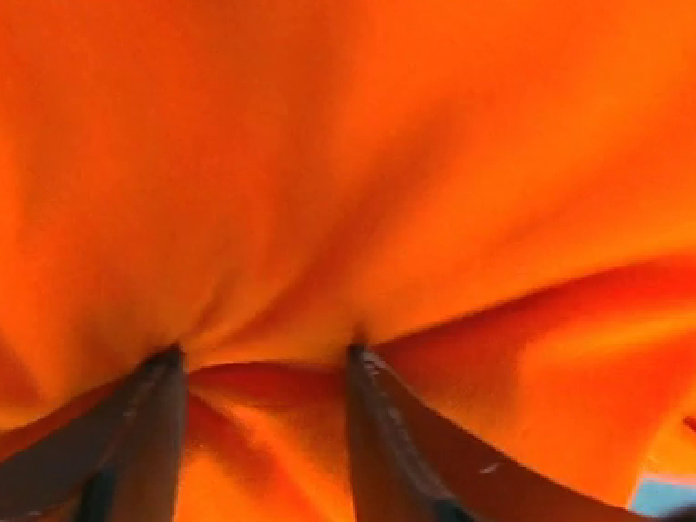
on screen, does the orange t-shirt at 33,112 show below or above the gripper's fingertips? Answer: In the photo, the orange t-shirt at 33,112 is above the gripper's fingertips.
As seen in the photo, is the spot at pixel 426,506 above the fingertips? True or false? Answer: False.
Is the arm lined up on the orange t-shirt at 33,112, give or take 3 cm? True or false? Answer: False.
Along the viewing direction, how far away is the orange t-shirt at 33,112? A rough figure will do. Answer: Seen from the camera, the orange t-shirt at 33,112 lies at a depth of 10 cm.
